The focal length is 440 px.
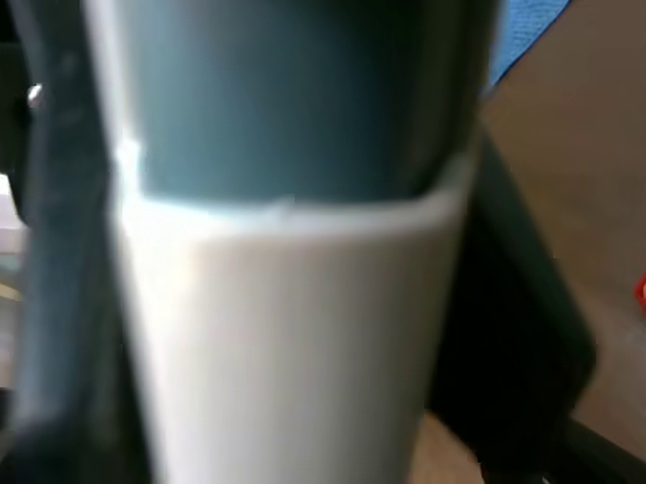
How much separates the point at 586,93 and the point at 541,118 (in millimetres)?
39

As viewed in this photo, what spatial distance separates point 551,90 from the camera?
1.430ft

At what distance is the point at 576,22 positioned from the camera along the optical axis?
17.93 inches

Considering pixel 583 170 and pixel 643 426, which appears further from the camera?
pixel 583 170

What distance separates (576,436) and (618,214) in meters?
0.330

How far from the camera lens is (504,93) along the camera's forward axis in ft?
1.548

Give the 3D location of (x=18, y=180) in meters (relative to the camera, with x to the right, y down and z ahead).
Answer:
(-0.138, -0.028, 0.190)

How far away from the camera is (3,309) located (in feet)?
0.993

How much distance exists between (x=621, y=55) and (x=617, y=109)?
0.061 meters

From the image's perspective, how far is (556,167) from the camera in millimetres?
394

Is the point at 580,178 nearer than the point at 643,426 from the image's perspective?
No

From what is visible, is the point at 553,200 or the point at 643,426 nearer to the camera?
the point at 643,426

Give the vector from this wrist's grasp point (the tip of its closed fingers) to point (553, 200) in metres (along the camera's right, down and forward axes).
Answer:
(0.198, -0.069, 0.283)

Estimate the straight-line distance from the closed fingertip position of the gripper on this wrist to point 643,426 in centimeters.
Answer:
27.6

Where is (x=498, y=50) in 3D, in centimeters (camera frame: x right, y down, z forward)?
(19.3, -21.2, 50.1)

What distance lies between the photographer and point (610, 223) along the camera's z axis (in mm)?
343

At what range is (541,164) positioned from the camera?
40.4cm

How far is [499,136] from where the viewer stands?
449mm

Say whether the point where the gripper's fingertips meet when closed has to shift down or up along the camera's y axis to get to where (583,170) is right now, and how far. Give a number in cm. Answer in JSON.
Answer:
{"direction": "up", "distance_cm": 9.4}

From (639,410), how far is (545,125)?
0.834ft

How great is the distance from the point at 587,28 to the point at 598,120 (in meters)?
0.119

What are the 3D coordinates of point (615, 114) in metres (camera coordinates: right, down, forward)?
(0.243, -0.106, 0.383)

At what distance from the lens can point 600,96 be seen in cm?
40.0
